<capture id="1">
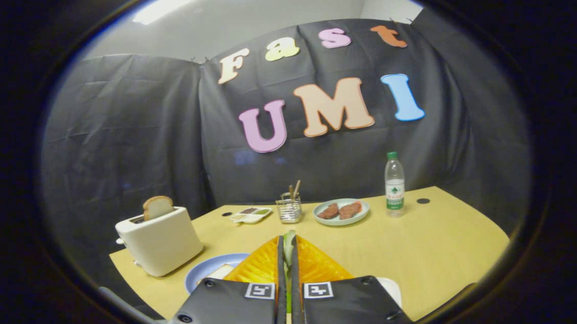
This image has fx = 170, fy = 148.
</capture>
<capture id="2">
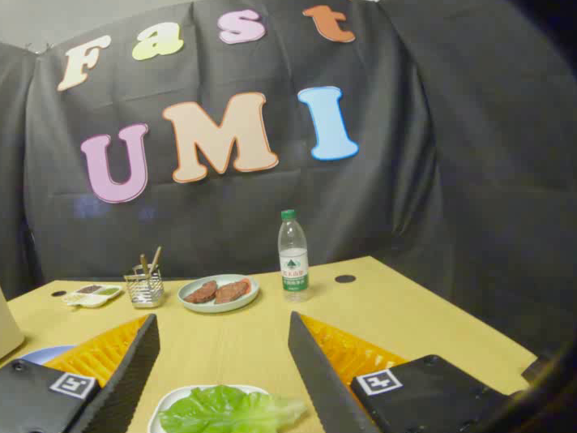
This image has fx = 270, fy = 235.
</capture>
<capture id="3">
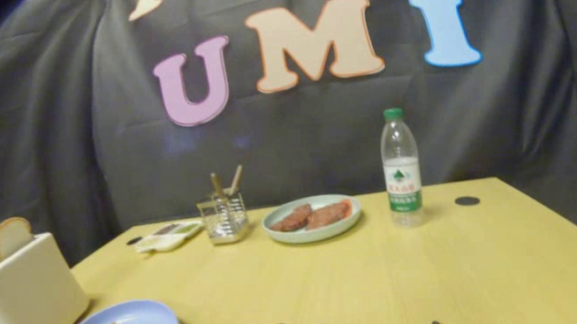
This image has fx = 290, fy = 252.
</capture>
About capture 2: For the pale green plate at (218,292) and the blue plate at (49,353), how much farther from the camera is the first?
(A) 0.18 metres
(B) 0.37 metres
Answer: (B) 0.37 metres
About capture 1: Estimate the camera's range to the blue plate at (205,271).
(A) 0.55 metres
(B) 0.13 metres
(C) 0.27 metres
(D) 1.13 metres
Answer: (C) 0.27 metres
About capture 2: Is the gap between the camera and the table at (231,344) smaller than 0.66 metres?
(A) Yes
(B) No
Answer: (A) Yes
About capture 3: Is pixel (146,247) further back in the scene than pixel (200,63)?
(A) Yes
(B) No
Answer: (B) No
